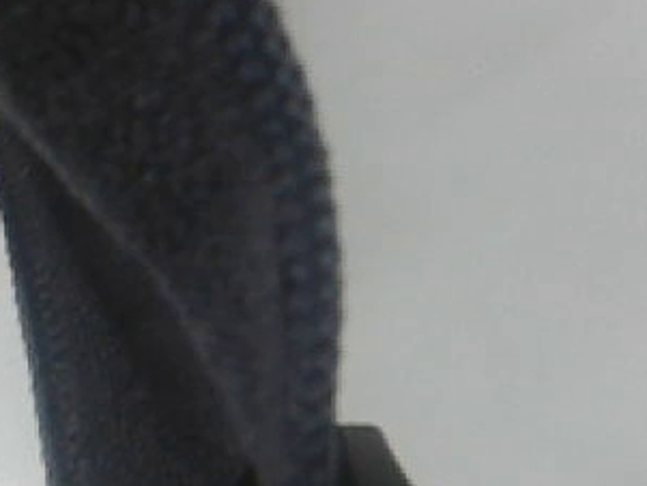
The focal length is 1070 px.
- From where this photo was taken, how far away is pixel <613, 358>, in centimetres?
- 49.5 centimetres.
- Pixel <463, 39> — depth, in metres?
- 0.534 metres.
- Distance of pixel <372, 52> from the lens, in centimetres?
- 52.8 centimetres.
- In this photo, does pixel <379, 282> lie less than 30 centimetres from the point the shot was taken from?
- No.
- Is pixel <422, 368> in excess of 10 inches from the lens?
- Yes.
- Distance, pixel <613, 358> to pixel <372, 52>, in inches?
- 7.3 inches.
